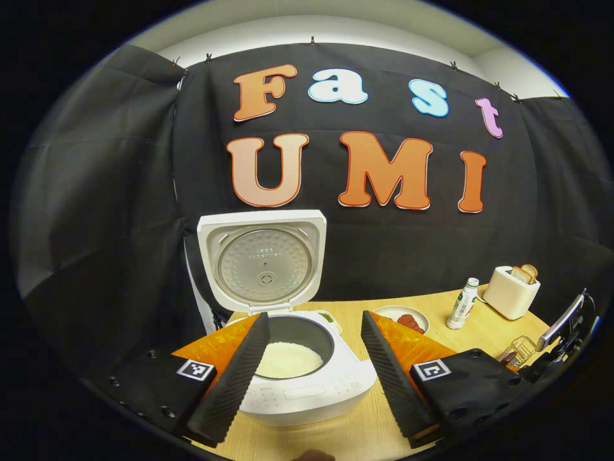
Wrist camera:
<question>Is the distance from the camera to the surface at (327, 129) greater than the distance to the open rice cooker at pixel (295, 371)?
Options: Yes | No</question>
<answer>Yes</answer>
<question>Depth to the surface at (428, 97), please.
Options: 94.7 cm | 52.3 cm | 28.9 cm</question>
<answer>52.3 cm</answer>
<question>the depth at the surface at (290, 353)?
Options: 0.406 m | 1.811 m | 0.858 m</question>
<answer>0.406 m</answer>
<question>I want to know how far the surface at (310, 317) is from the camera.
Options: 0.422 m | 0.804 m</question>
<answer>0.422 m</answer>
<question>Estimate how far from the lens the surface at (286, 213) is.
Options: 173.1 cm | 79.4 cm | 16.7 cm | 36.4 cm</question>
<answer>36.4 cm</answer>
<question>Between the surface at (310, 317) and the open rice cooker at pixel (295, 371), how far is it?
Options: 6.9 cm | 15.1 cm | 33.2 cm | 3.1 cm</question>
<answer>15.1 cm</answer>
